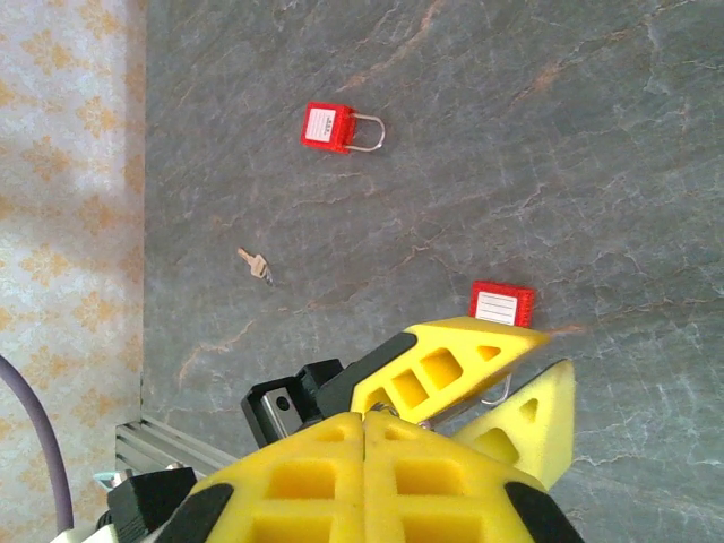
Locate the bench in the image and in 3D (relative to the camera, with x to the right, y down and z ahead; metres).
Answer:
(566, 136), at (0.131, -0.086, 0.288)

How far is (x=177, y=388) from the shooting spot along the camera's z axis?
1.879ft

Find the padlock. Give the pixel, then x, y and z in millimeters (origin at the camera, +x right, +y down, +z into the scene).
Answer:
[500, 307], at (90, 26, 295)

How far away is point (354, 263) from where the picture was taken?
0.395m

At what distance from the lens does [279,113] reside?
450mm

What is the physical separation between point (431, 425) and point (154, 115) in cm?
61.2

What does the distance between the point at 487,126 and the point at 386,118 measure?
0.300 ft

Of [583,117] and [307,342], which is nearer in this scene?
[583,117]

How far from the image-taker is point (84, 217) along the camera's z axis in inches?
24.80

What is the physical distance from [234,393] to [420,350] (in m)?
0.419

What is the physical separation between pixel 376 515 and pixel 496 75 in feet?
1.060

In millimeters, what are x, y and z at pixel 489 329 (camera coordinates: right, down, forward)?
(36, 18, 130)

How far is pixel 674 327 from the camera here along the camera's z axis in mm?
254

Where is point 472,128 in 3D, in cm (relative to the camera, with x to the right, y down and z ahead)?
(7.8, -10.3, 32.7)

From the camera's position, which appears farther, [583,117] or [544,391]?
[583,117]

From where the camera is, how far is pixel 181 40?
1.833 feet

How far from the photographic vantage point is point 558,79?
0.290 m

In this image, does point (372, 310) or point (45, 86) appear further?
point (45, 86)

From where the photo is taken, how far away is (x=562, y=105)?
0.289m
